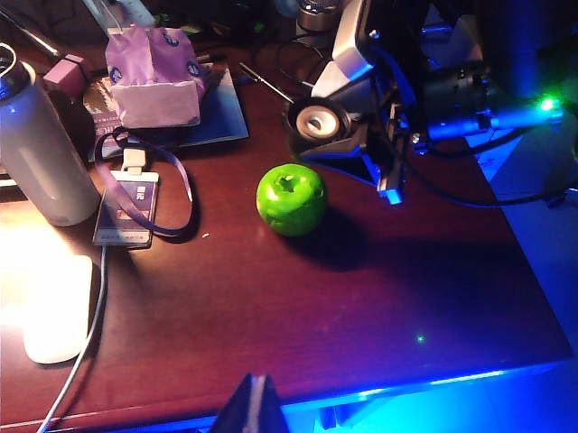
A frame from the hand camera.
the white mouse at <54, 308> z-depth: 409 mm
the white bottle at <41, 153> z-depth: 381 mm
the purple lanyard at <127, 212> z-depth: 480 mm
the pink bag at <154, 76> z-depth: 489 mm
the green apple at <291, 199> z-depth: 436 mm
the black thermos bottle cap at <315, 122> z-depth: 388 mm
